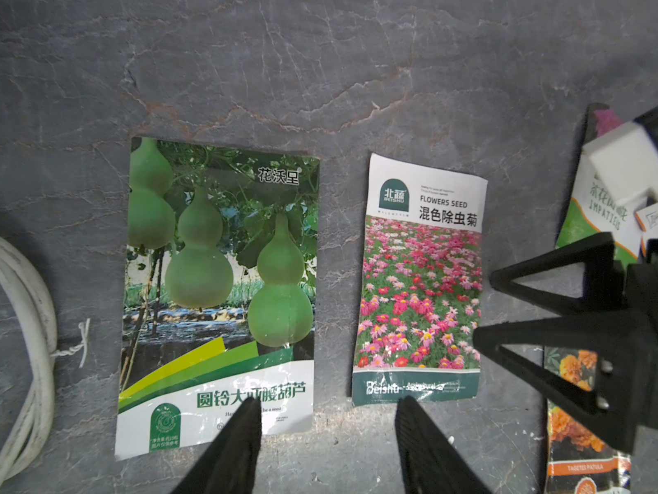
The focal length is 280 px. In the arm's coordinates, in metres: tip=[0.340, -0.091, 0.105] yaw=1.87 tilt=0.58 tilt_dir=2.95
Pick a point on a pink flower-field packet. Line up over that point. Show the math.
Pink flower-field packet: at (418, 291)
Where the gripper would land: (287, 335)
Error right in the image ≈ 0.102 m
Error up in the image ≈ 0.024 m
Image right, in the arm's axes = (cos(yaw), sin(yaw)) = (cos(1.87), sin(1.87)) = (-0.295, 0.956)
Image up, in the arm's axes = (-sin(yaw), cos(yaw)) = (-0.956, -0.295)
Move = error right * image right + error up * image up = 0.102 * (-0.295, 0.956) + 0.024 * (-0.956, -0.295) = (-0.053, 0.090) m
Target = tip + move = (0.340, -0.091) + (-0.053, 0.090) = (0.287, -0.001) m
Distance to move = sqrt((-0.053)^2 + 0.090^2) = 0.104 m
Lined up to begin with (within 0.02 m)? 0.104 >= 0.02, so no
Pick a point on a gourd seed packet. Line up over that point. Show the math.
Gourd seed packet: at (218, 291)
Where the gripper would land: (287, 335)
Error right in the image ≈ -0.043 m
Error up in the image ≈ 0.029 m
Image right, in the arm's axes = (cos(yaw), sin(yaw)) = (cos(1.87), sin(1.87)) = (-0.295, 0.956)
Image up, in the arm's axes = (-sin(yaw), cos(yaw)) = (-0.956, -0.295)
Move = error right * image right + error up * image up = -0.043 * (-0.295, 0.956) + 0.029 * (-0.956, -0.295) = (-0.015, -0.050) m
Target = tip + move = (0.340, -0.091) + (-0.015, -0.050) = (0.325, -0.141) m
Distance to move = sqrt((-0.015)^2 + (-0.050)^2) = 0.052 m
Lined up to begin with (within 0.02 m)? 0.052 >= 0.02, so no
